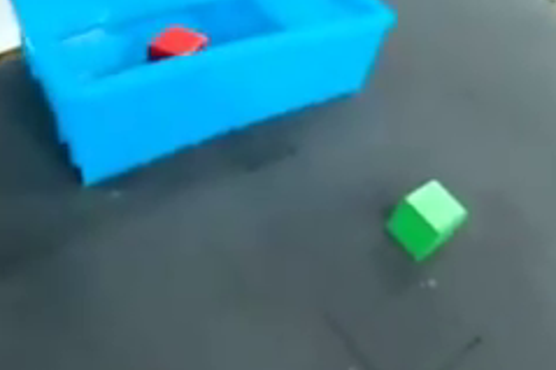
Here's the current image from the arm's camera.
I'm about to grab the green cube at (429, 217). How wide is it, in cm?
Around 4.3 centimetres
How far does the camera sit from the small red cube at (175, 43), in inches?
Around 11.8 inches
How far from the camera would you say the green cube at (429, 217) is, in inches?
Around 10.6 inches
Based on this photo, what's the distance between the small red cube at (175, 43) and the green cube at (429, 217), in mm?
Around 197 millimetres
